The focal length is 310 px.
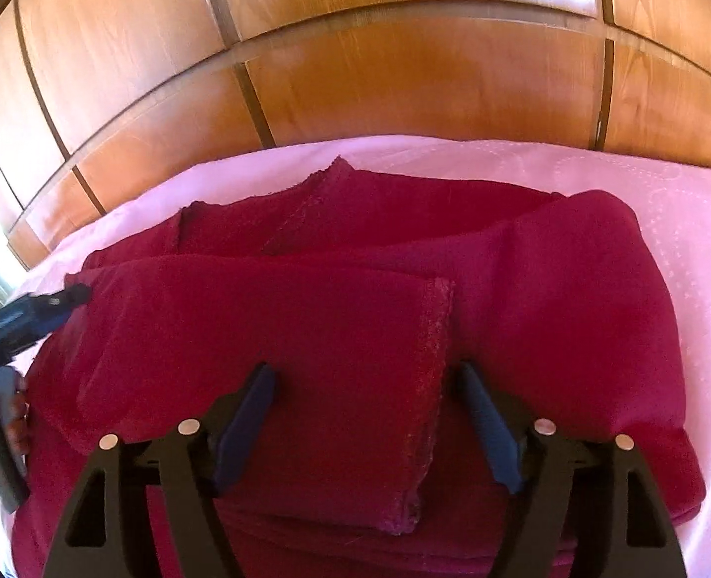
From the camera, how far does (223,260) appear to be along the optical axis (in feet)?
0.471

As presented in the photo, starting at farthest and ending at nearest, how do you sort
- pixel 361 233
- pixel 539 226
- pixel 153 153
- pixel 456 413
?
pixel 153 153, pixel 361 233, pixel 539 226, pixel 456 413

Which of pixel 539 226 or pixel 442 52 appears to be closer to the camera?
pixel 539 226

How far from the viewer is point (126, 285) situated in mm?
166

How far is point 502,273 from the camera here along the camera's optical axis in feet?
0.365

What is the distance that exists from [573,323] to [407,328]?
0.064 m

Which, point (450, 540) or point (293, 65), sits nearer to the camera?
point (450, 540)

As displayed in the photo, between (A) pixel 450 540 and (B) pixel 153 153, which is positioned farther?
(B) pixel 153 153

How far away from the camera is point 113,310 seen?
160 millimetres

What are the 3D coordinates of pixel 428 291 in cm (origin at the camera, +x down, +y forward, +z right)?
(0.1, 10.9, 2.6)

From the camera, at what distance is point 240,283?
134 mm

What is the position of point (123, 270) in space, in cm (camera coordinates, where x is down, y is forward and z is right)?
(-1.4, 17.6, -16.9)

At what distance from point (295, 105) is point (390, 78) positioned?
99 mm

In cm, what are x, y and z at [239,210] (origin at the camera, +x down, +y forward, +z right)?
(-5.8, 20.9, -8.5)

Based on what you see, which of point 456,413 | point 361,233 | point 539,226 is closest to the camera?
point 456,413

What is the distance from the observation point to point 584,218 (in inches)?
4.09

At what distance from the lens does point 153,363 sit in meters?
0.128

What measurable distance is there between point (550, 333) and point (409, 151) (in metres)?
0.204

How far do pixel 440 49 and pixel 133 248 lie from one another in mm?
326

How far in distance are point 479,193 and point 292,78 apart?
222 millimetres

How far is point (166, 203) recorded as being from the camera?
290 millimetres

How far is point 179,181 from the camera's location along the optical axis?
0.310 meters

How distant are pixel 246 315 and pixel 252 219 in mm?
95
